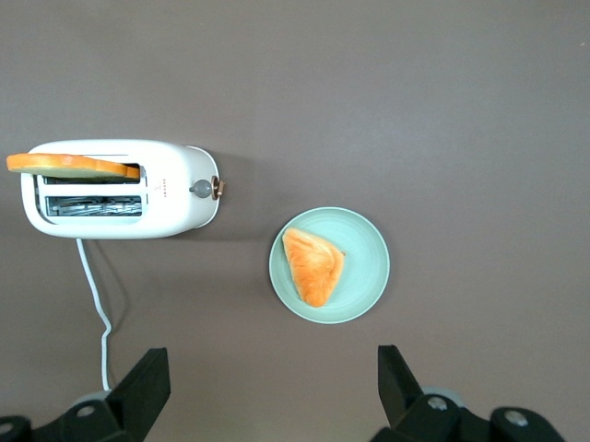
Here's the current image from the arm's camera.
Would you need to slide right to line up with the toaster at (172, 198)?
No
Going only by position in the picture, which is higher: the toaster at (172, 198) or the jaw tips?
In the picture, the toaster at (172, 198) appears higher than the jaw tips.
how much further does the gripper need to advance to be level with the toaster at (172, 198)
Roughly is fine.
The toaster at (172, 198) is 0.30 meters ahead.
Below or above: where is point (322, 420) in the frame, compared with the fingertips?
Point (322, 420) appears below the fingertips in the frame.
